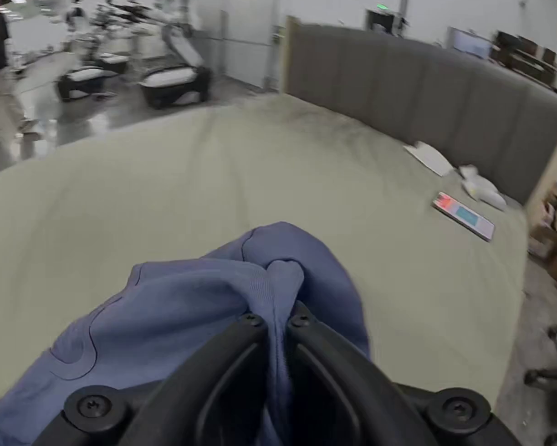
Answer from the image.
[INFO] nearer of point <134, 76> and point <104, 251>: point <104, 251>
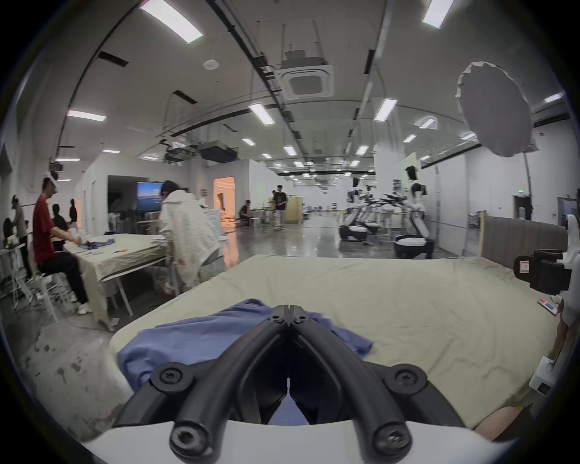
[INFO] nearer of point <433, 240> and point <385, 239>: point <433, 240>
